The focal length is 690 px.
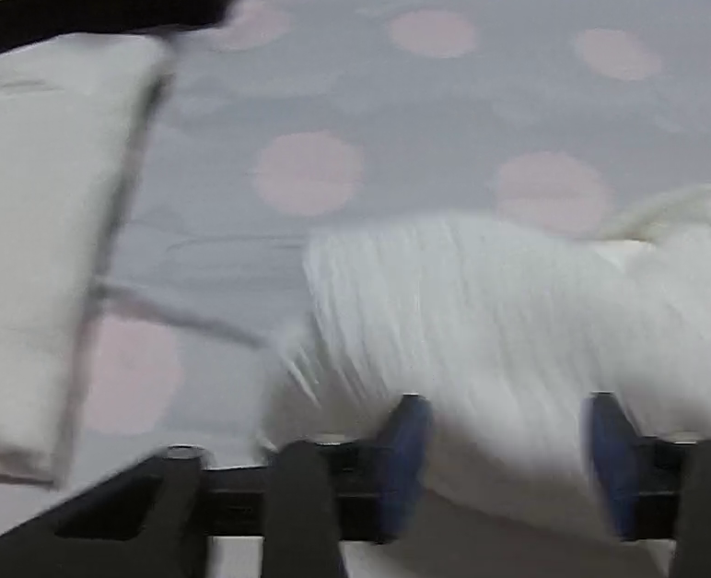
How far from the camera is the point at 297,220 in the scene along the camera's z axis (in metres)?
0.400

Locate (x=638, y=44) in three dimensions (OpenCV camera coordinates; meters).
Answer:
(0.227, -0.202, 0.504)

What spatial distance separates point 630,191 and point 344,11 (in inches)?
11.22

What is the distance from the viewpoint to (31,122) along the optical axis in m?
0.422

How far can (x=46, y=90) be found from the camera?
44.0 cm

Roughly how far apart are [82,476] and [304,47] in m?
0.352

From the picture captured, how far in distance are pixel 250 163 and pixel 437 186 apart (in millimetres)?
121

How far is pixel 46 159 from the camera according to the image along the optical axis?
1.305ft

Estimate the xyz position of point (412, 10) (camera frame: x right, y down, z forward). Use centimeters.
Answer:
(4.0, -23.0, 53.8)

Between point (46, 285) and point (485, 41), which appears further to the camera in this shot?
point (485, 41)

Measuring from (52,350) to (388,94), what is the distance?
283 mm

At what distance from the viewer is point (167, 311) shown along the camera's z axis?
0.363 meters

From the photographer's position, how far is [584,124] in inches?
17.42

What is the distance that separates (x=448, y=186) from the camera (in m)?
0.411

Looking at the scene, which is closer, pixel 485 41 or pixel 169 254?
pixel 169 254

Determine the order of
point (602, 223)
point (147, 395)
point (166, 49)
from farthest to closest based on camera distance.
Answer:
point (166, 49) → point (602, 223) → point (147, 395)

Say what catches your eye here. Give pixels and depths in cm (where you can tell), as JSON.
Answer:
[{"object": "crumpled white garment", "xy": [600, 304]}, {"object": "spotted bed", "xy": [507, 2], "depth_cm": 54.4}]

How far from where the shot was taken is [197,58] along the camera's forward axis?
1.668 feet
